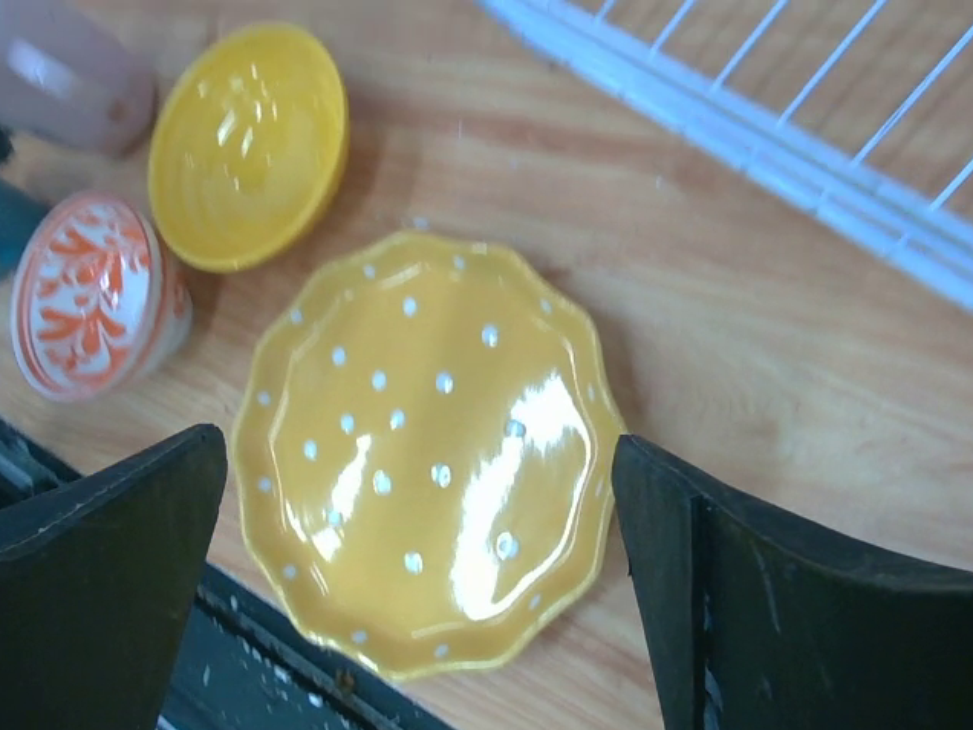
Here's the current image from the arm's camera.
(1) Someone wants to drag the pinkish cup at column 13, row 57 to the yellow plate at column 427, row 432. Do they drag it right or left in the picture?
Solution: right
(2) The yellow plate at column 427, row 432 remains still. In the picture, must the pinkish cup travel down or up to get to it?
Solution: down
